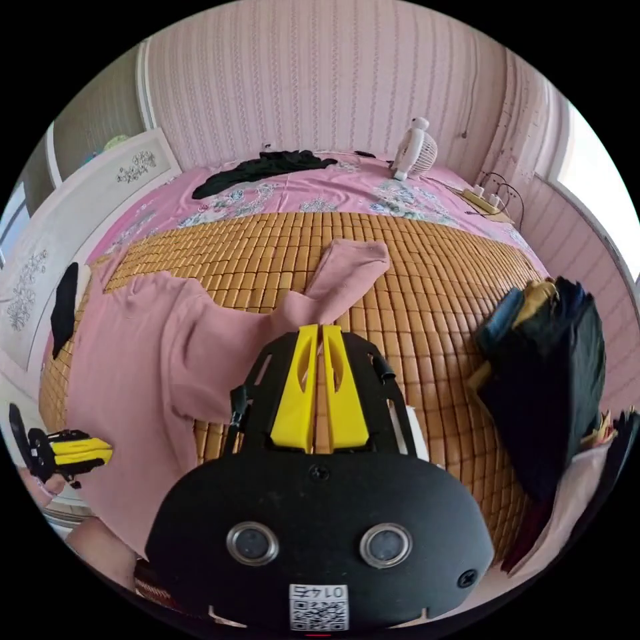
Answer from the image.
[request] Quick one: depth of the flowered pink sheet at pixel (x=347, y=189)?
[reply] 614 millimetres
[request] Depth reading at the spot at (x=399, y=334)?
[reply] 313 millimetres
[request] Estimate how far the spot at (x=399, y=334) lies from the spot at (x=431, y=435) in the physical scene.
[reply] 177 millimetres
[request] Quick one: depth of the spot at (x=432, y=328)?
[reply] 316 millimetres
[request] Estimate the camera's range to the spot at (x=228, y=240).
[reply] 461 millimetres
[request] does the spot at (x=414, y=217) exceed 1000 millimetres in distance from the camera
[reply] no
[request] Range to the spot at (x=426, y=286)?
[reply] 367 millimetres
